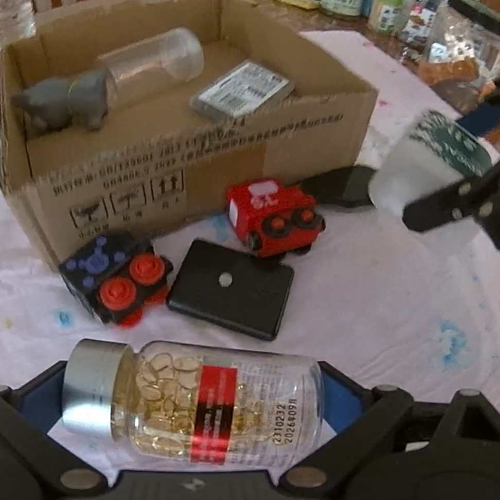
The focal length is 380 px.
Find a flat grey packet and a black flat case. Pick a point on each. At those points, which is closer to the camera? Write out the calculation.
Flat grey packet: at (242, 88), depth: about 29.9 cm
Black flat case: at (231, 289), depth: about 22.4 cm
Comparison: 22.4 < 29.9
Answer: black flat case
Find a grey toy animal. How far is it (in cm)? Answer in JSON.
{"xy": [67, 101], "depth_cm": 26.8}
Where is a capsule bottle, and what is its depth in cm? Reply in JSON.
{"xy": [193, 403], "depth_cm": 11.9}
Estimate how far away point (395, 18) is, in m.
0.45
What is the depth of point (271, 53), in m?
0.32
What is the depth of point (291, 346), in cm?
21.3
